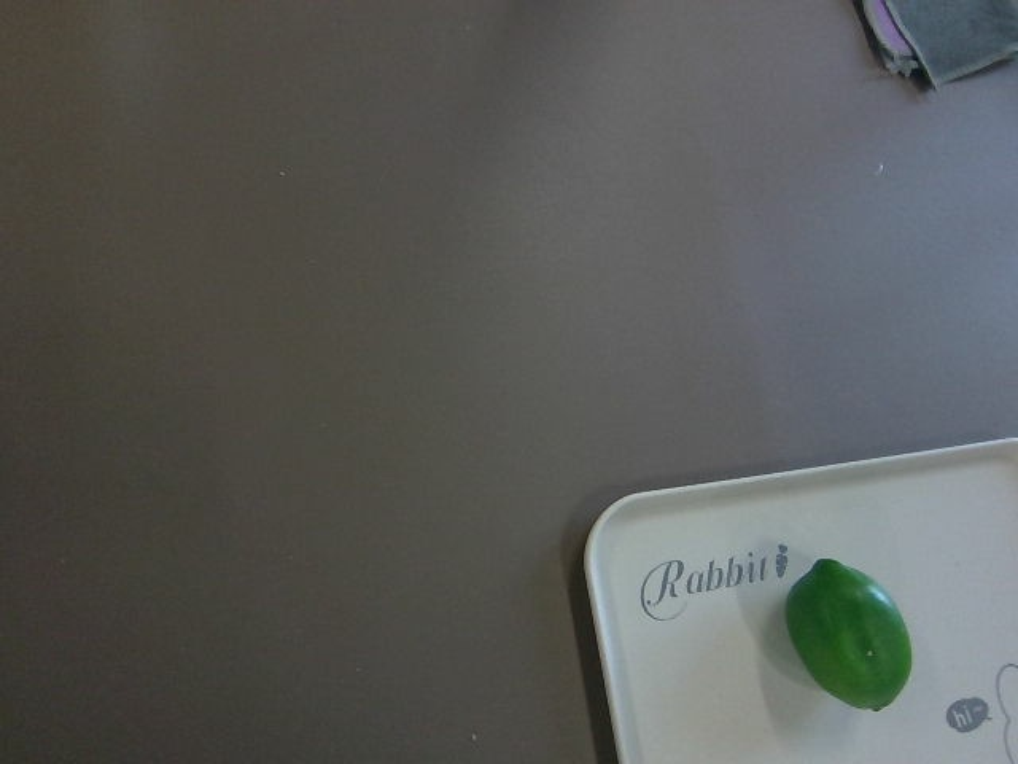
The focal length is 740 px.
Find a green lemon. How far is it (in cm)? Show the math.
Pixel: (847, 624)
Opposite edges: (811, 674), (889, 596)
Span in the image = √((889 - 811)² + (674 - 596)²) = 110 px
Actual span ≈ 5.2 cm
Distance from the camera = focal length × actual span / span in the image = 740 × 5.2 / 110 = 35.0 cm
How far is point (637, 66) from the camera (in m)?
0.448
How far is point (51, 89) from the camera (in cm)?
35.8
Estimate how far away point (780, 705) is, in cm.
37.1
